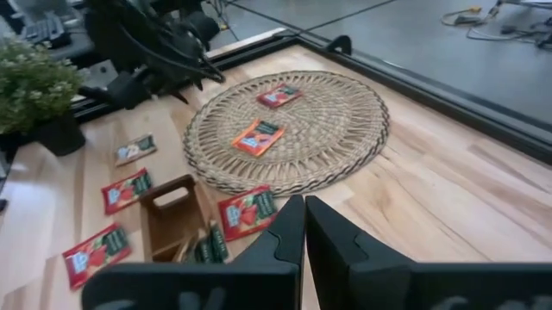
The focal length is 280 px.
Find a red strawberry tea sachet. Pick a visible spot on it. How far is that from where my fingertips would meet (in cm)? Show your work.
Where the fingertips would meet: at (303, 203), depth ≈ 10.9 cm
Red strawberry tea sachet: at (247, 210), depth ≈ 36.9 cm
Ahead = object depth - fingertip depth = 36.9 - 10.9 = 26.0 cm
Right of the fingertips ≈ -4.8 cm
Down from the fingertips ≈ 5.4 cm
Distance = sqrt(ahead^2 + right^2 + down^2) = sqrt(26.0^2 + (-4.8)^2 + 5.4^2) = 27.0 cm
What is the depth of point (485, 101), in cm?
189.8
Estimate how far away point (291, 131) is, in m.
0.49
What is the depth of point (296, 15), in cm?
374.6
